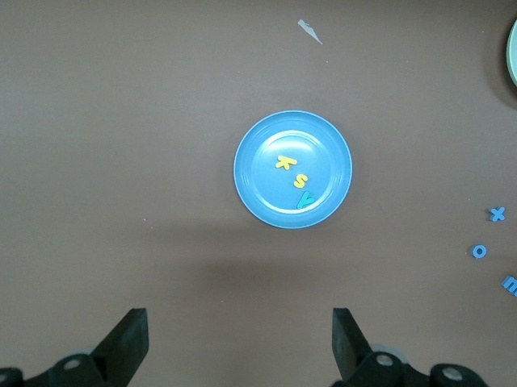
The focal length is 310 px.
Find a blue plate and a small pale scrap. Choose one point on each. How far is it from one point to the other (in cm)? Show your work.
Blue plate: at (293, 159), depth ≈ 53.8 cm
Small pale scrap: at (309, 30), depth ≈ 52.2 cm
Offset across the image ≈ 21.7 cm
Depth offset = 53.8 - 52.2 = 1.6 cm
Total distance = √(offset across the image² + depth offset²) = √(21.7² + 1.6²) = 21.8 cm
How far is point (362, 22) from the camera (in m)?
0.52
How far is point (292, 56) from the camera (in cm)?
52.6
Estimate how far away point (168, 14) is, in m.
0.51
